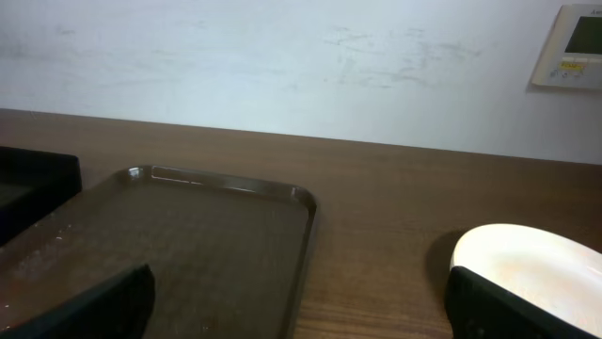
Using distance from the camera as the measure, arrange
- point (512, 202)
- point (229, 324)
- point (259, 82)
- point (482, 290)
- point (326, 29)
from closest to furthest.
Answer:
point (482, 290) → point (229, 324) → point (512, 202) → point (326, 29) → point (259, 82)

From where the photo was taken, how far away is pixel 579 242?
387 mm

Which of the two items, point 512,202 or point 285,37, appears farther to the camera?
point 285,37

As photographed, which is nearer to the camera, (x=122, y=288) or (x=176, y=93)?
(x=122, y=288)

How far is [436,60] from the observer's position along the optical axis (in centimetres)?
54.2

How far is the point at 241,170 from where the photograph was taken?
0.497 meters

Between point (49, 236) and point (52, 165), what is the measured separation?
0.132 m

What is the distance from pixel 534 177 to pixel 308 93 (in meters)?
0.434

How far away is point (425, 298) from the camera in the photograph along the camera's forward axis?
29.8 cm

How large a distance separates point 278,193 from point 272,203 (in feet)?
0.070

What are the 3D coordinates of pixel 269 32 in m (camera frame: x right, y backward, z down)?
(-0.052, -0.552, -0.246)

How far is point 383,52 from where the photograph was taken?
54.6 cm

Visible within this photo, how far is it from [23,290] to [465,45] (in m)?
0.681

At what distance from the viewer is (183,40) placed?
57.6 cm

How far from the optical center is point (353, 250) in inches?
13.84

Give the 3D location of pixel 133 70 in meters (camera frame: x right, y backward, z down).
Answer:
(-0.335, -0.615, -0.199)

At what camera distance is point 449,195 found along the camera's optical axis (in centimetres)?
46.8

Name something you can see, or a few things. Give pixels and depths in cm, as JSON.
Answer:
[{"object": "pale wall", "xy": [235, 56], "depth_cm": 57.9}, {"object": "small control panel", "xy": [575, 42], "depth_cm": 50.4}]
